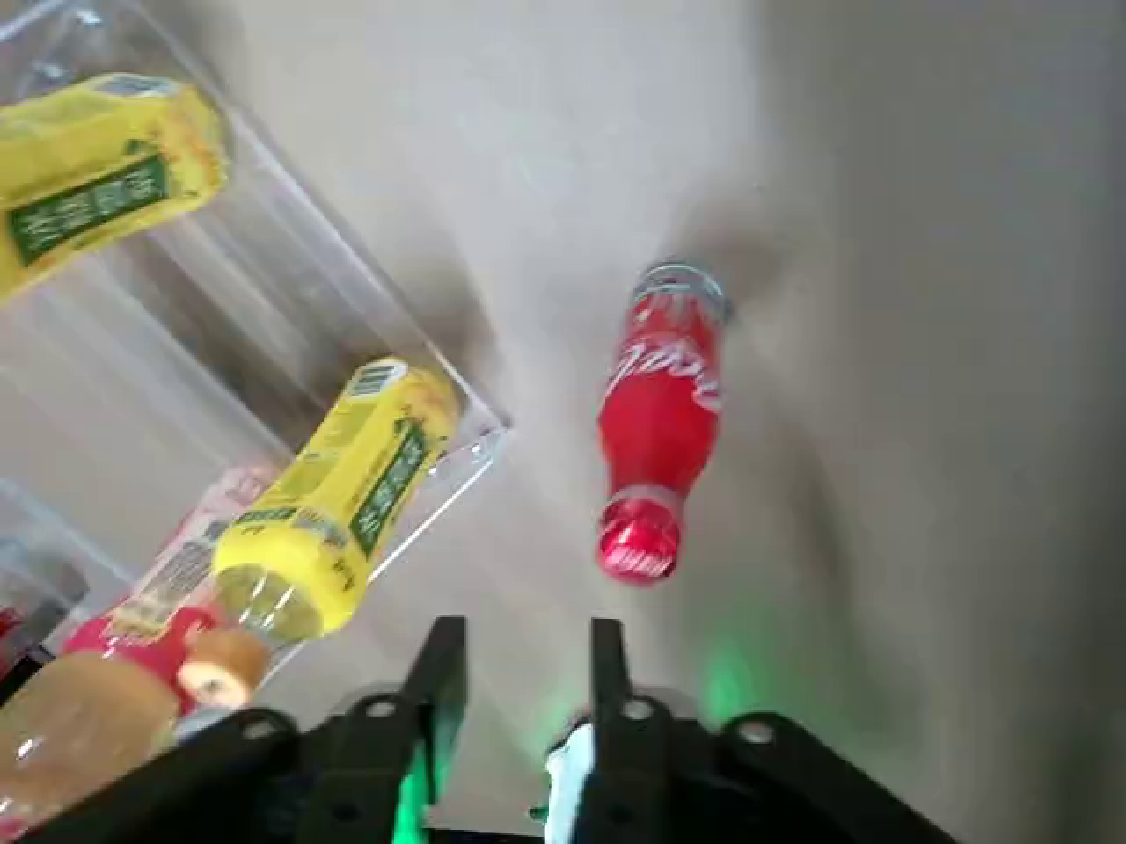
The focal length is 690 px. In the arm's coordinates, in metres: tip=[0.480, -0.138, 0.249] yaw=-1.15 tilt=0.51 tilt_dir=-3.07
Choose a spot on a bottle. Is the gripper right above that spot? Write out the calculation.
Bottle: at (658, 421)
Where the gripper would land: (648, 257)
Error right in the picture ≈ 0.019 m
Error up in the picture ≈ -0.004 m
Picture right, in the arm's axes = (cos(yaw), sin(yaw)) = (cos(-1.15), sin(-1.15)) = (0.408, -0.913)
Picture up, in the arm's axes = (-sin(yaw), cos(yaw)) = (0.913, 0.408)
Move = error right * picture right + error up * picture up = 0.019 * (0.408, -0.913) + (-0.004) * (0.913, 0.408) = (0.004, -0.019) m
Target = tip + move = (0.480, -0.138) + (0.004, -0.019) = (0.484, -0.157) m
Length of the move = sqrt(0.004^2 + (-0.019)^2) = 0.019 m
Lined up (within 0.02 m)? 0.019 < 0.02, so yes
